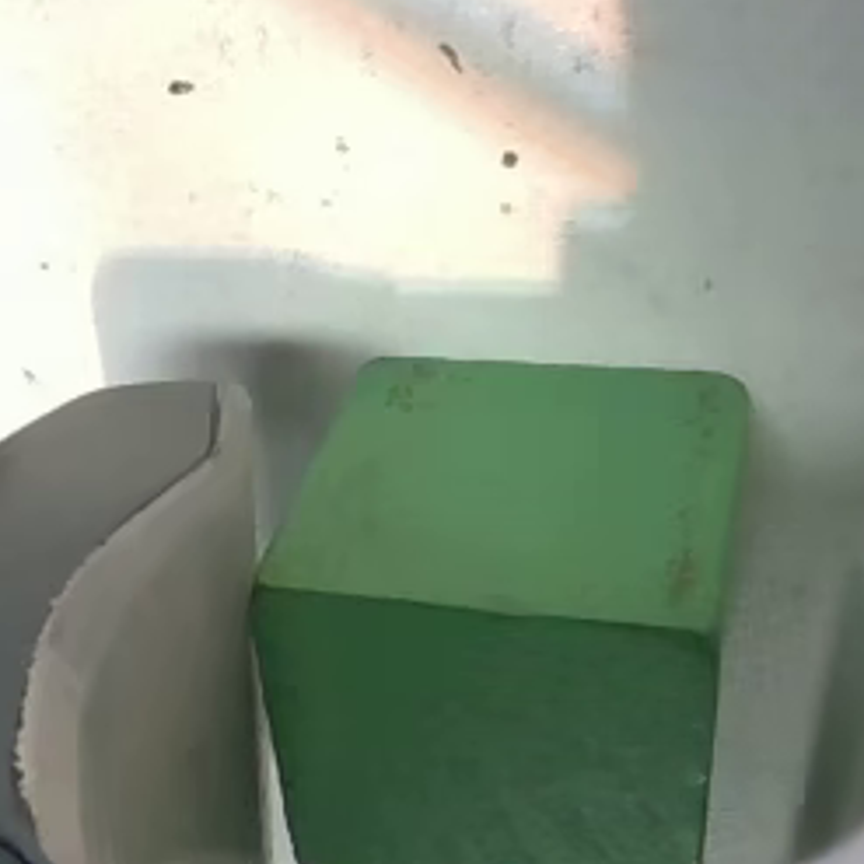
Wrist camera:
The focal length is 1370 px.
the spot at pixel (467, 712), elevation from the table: 4.0 cm
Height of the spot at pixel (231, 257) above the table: 0.0 cm
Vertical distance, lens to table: 12.6 cm
